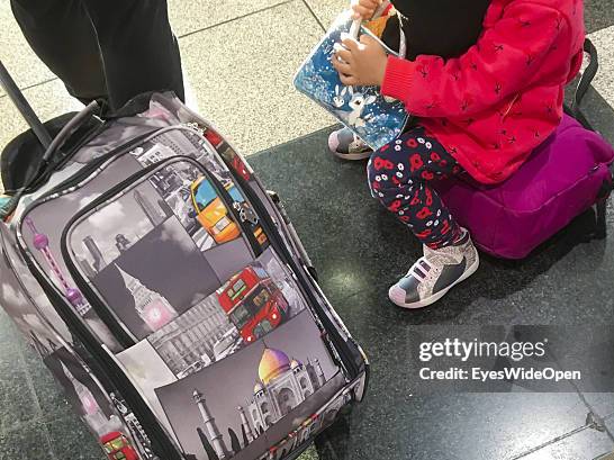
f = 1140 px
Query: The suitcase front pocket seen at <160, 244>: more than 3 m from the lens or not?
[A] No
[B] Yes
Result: [A] No
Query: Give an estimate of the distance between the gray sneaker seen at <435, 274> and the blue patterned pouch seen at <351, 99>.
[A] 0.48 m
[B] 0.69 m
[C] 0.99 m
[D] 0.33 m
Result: [D] 0.33 m
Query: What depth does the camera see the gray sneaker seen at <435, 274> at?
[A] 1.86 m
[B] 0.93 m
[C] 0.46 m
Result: [A] 1.86 m
